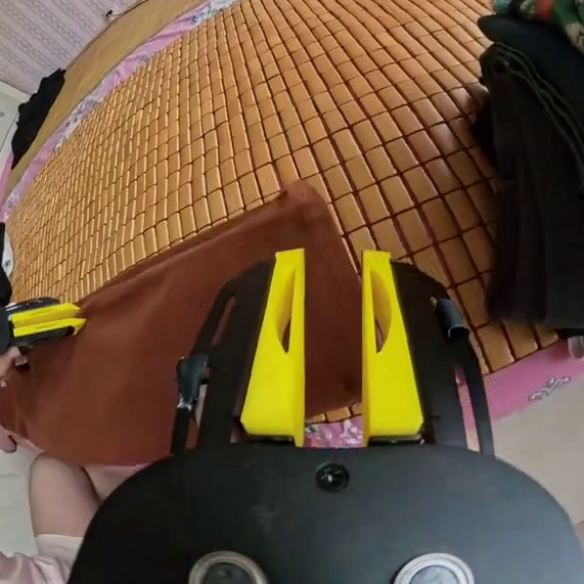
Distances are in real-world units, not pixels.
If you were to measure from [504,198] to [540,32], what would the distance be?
133 mm

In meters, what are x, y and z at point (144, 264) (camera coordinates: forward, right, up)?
(0.346, -0.190, 0.030)

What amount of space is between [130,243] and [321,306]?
0.294 m

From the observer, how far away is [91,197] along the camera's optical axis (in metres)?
0.472

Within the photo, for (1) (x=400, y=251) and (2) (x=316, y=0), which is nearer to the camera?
(1) (x=400, y=251)

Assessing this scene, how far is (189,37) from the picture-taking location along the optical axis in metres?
0.464

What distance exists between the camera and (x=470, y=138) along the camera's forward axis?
0.208m

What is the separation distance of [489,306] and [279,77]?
37.0cm

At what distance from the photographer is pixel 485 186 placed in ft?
0.655

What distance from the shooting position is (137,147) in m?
0.425

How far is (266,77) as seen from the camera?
33.2cm

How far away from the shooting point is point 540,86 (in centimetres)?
10.4

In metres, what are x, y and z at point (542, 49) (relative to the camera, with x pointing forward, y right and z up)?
(0.092, 0.157, 0.152)

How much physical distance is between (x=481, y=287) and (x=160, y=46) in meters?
0.842

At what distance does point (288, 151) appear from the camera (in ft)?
0.947

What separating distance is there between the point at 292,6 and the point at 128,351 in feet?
1.983

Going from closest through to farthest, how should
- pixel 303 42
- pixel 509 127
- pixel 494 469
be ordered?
pixel 494 469 → pixel 509 127 → pixel 303 42

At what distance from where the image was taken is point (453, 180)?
8.33 inches

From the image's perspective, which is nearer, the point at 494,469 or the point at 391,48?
the point at 494,469

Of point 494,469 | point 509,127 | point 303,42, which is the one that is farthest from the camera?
point 303,42

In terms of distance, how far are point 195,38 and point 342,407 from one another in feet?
2.349

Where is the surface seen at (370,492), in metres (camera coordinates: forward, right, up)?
(0.045, 0.013, -0.037)
